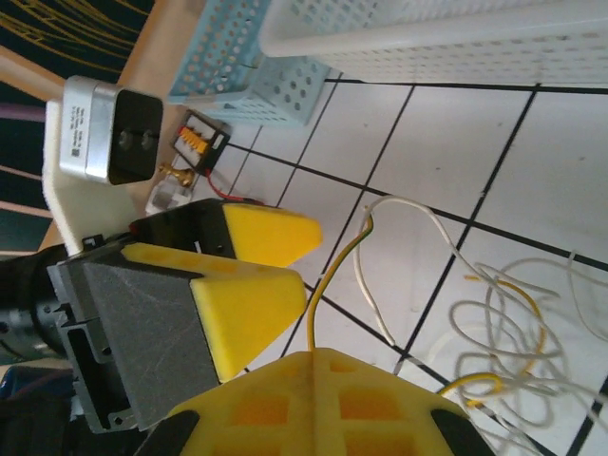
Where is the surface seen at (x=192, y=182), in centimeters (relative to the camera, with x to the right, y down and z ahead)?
(-16.3, -7.2, 54.8)

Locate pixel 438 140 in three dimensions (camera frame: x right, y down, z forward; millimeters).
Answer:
(104, -71, 290)

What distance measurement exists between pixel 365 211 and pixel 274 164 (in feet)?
0.509

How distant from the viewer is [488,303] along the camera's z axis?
0.230m

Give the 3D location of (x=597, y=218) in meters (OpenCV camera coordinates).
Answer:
(0.162, -0.007, 0.205)

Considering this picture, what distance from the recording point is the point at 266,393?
0.232ft

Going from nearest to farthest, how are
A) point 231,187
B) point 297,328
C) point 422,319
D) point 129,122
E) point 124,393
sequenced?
point 124,393, point 129,122, point 422,319, point 297,328, point 231,187

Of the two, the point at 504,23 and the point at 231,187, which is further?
the point at 231,187

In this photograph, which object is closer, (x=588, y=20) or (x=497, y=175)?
(x=588, y=20)

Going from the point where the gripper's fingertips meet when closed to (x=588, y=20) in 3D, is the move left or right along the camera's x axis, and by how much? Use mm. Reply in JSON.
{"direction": "right", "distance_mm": 104}

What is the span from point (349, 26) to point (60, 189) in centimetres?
29.8

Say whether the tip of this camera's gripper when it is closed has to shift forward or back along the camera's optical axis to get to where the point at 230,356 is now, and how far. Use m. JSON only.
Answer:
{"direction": "forward", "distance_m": 0.021}

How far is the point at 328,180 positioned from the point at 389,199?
0.078 meters

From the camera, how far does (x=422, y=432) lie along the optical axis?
0.057 m

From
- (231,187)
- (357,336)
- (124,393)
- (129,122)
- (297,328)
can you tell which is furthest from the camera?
(231,187)

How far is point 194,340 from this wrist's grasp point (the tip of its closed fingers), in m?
0.041

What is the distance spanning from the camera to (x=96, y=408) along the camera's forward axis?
127mm

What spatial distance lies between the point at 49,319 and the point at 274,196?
0.266 meters

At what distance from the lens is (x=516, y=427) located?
202 mm

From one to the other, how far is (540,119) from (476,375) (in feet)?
0.552

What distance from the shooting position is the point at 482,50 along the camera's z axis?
0.683 feet

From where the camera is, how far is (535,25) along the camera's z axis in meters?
0.151

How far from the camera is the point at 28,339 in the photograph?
0.173m

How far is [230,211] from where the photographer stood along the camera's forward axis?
22.9 cm

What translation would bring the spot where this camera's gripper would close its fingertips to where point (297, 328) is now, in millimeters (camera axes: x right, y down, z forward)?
(-7, 50, 237)

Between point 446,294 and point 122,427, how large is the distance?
201mm

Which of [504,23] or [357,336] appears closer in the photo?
[504,23]
